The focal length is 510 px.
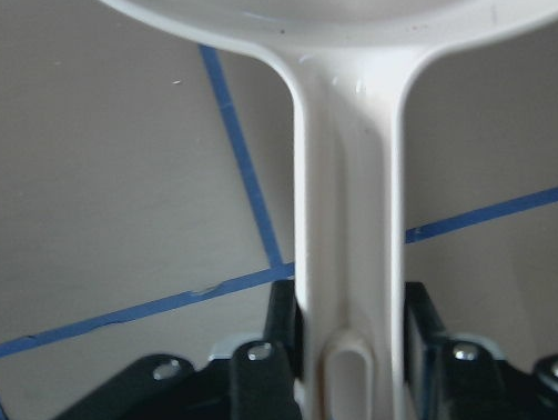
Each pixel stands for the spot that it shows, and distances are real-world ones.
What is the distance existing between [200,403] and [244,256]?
0.820 ft

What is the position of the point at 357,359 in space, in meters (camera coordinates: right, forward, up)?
(0.024, 0.154, -0.045)

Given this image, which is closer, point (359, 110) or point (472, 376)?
point (472, 376)

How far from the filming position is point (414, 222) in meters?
0.34

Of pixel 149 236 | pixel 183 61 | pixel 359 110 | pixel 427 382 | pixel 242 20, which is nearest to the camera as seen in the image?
pixel 427 382

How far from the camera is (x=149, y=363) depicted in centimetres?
10.4

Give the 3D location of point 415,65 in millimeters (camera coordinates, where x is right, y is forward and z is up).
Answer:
(38, 139, 40)

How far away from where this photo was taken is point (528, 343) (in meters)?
0.35

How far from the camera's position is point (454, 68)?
12.65 inches

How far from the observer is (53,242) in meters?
0.36

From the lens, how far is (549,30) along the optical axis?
1.027ft

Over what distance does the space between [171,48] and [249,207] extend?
114mm

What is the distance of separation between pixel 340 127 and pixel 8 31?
0.933ft

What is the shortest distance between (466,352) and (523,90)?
0.27m

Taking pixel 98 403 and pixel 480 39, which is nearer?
pixel 98 403

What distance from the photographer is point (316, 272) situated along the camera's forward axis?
0.474 feet

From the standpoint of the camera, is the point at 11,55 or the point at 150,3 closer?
the point at 150,3

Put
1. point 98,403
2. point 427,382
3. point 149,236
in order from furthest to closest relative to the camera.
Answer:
point 149,236 > point 427,382 > point 98,403

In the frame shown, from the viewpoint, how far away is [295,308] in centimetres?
13.8

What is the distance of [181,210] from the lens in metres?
0.35

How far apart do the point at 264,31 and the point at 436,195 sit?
0.21 metres

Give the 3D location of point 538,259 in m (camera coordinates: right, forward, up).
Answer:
(0.177, 0.342, -0.034)

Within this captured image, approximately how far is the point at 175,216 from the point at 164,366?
25.5cm
